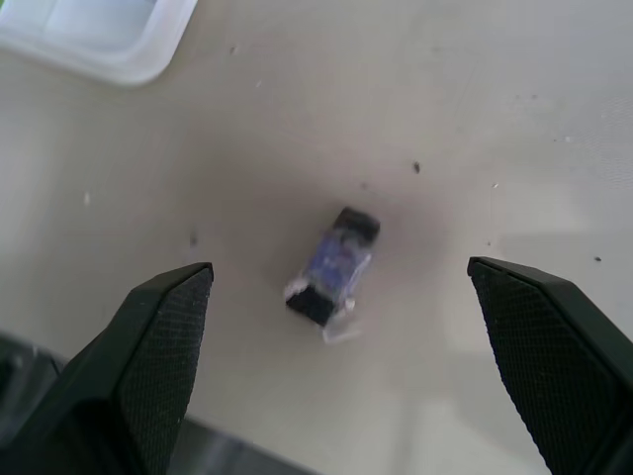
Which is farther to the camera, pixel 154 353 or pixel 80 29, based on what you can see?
pixel 80 29

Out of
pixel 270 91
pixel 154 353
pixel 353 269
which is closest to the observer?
pixel 154 353

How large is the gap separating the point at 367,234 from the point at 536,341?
0.06 metres

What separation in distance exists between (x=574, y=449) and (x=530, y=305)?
2.5 centimetres

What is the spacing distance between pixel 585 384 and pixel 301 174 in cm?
10.8

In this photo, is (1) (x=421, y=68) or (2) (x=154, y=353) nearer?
(2) (x=154, y=353)

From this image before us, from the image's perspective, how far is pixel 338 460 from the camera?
0.425 feet

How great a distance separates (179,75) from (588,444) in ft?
0.56

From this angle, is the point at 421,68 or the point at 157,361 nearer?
the point at 157,361

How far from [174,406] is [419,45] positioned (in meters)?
0.14

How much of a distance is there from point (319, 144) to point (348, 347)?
7.5 centimetres

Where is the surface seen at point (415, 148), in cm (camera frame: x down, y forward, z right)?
(-3.2, 14.1, 3.8)

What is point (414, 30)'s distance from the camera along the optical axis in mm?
147

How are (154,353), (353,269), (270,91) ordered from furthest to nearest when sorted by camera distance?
(270,91)
(353,269)
(154,353)

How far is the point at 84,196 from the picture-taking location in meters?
0.16

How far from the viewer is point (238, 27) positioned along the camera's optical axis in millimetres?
156

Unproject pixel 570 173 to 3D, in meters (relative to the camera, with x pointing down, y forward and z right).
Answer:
(-0.022, 0.133, 0.089)

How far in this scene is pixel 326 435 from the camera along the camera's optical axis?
0.426ft

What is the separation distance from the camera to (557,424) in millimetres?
68

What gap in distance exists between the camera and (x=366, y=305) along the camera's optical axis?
0.13 metres

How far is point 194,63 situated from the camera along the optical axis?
0.517ft

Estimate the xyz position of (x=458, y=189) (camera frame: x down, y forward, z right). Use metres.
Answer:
(-0.016, 0.135, 0.051)

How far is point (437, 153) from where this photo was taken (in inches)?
5.47
